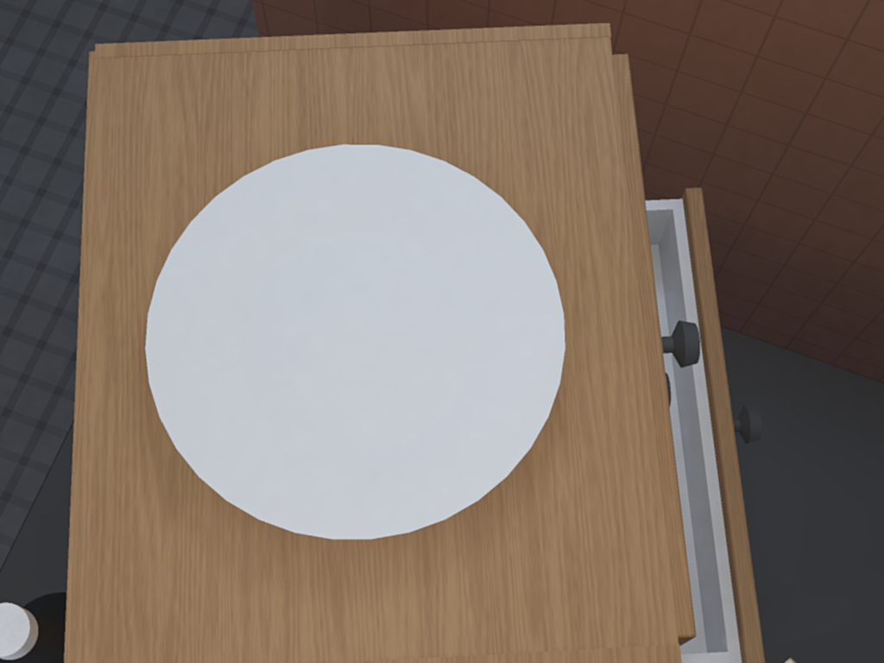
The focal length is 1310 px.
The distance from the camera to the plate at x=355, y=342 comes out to 704 mm.
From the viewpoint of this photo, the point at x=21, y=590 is 1048 mm away.
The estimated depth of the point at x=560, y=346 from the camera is 692 mm.
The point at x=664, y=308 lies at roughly 1020 mm from the camera.
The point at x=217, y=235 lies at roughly 714 mm from the camera.
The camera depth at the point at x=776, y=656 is 1037 mm.
